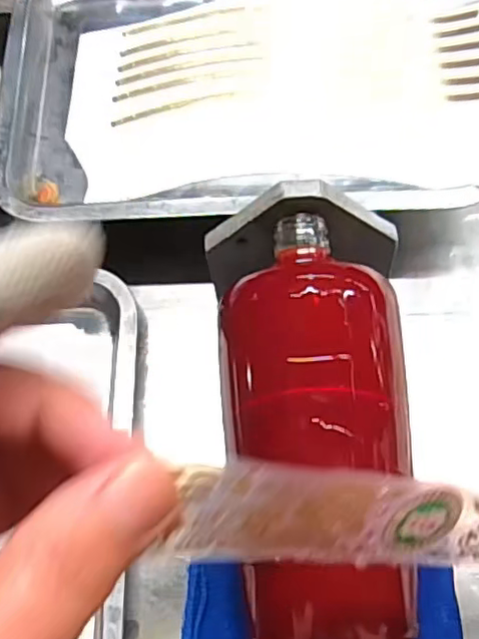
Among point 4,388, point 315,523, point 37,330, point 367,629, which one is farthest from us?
point 37,330

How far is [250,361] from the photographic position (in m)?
0.27

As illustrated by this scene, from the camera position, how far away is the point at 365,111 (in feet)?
1.33

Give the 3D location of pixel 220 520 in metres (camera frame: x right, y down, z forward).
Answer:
(-0.004, 0.047, 0.143)

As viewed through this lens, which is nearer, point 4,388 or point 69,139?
point 4,388

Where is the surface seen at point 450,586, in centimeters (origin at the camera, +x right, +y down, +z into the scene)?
(10.2, 12.9, 28.6)

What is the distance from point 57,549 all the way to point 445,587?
232 mm

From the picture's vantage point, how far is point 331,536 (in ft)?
0.53

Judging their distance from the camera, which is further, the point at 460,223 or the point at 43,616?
the point at 460,223

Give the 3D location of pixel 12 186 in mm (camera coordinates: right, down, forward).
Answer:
(-136, -79, 392)

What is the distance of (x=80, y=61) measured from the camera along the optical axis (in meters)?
0.44

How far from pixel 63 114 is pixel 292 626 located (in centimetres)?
34.2

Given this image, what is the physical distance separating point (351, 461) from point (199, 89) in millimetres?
283

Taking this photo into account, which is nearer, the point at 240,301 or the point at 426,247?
the point at 240,301

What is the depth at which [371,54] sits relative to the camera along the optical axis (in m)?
0.42

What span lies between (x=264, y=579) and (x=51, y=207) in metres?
0.25

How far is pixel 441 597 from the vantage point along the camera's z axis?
0.28 meters

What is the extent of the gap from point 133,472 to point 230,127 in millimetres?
328

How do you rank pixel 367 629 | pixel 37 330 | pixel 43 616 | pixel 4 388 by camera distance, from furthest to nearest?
pixel 37 330, pixel 367 629, pixel 4 388, pixel 43 616

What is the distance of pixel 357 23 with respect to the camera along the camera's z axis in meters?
0.43

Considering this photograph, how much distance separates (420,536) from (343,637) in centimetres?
10.1

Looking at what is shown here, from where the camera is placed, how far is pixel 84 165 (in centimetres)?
40.8

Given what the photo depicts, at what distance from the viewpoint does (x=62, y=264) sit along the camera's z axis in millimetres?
123
